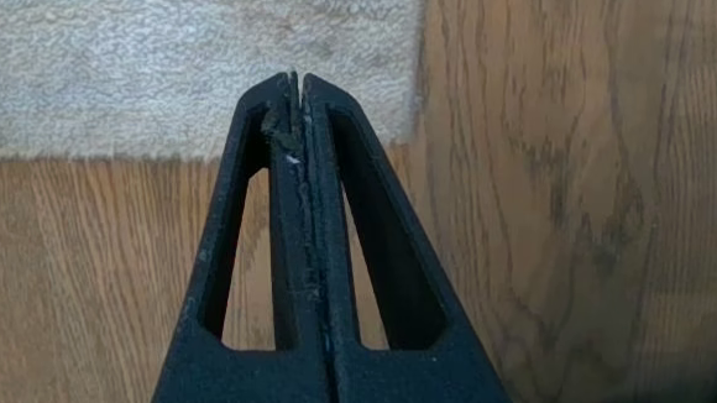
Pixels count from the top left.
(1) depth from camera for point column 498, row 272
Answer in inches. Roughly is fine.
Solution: 21 in.
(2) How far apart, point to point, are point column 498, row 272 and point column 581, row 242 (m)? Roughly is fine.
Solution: 0.05 m.
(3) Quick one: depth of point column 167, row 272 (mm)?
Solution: 516 mm.
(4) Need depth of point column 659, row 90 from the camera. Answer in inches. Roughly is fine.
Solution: 19 in.
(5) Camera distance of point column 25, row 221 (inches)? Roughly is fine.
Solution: 19 in.
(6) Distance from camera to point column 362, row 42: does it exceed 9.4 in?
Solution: Yes.
